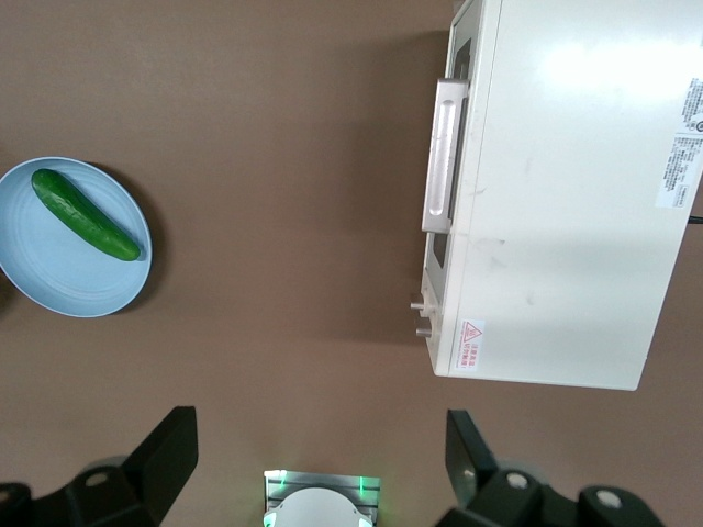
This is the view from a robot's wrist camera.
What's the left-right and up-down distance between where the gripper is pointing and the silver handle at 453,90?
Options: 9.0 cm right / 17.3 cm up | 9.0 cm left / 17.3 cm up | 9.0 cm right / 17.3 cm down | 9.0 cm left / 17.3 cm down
9.0 cm right / 17.3 cm up
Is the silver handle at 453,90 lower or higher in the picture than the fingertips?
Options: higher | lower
higher
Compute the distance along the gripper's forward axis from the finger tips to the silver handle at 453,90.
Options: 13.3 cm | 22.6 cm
22.6 cm
